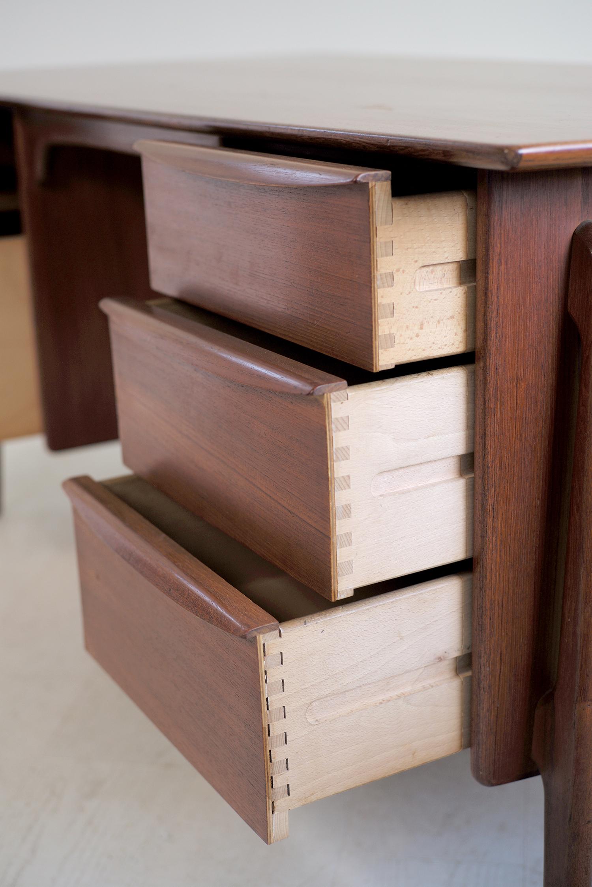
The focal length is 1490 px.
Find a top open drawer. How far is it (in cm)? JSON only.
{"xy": [311, 253], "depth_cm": 108.9}
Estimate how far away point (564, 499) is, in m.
1.124
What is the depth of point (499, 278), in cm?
104.1
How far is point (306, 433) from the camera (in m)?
1.068
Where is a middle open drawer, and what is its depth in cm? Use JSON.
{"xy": [296, 445], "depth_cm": 108.4}
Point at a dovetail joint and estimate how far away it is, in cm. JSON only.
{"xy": [341, 485], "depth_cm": 105.7}
